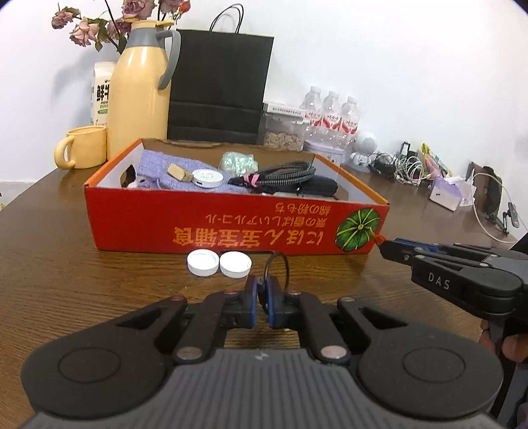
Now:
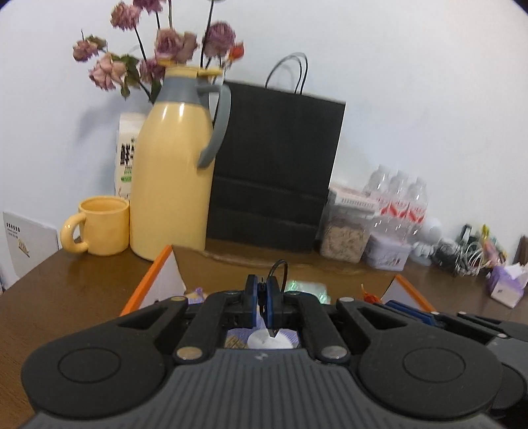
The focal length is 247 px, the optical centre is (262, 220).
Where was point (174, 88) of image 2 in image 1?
[139, 36]
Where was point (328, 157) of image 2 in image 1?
[261, 78]
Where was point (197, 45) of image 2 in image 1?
[155, 5]
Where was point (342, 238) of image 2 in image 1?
[278, 142]
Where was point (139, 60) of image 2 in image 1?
[108, 21]
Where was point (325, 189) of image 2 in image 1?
[260, 103]
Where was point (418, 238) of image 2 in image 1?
[354, 149]
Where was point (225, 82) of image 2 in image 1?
[177, 29]
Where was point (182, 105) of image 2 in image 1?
[145, 47]
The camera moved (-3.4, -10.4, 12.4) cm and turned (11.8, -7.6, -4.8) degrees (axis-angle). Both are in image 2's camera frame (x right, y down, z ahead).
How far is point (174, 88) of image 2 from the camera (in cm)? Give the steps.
Match in image 1: (139, 36)
Lens distortion: too large to triangulate
Depth by eye ≈ 32.1 cm
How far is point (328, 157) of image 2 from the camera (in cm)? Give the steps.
Match in image 1: (261, 78)
Lens distortion: too large to triangulate
Depth by eye ≈ 46.8 cm
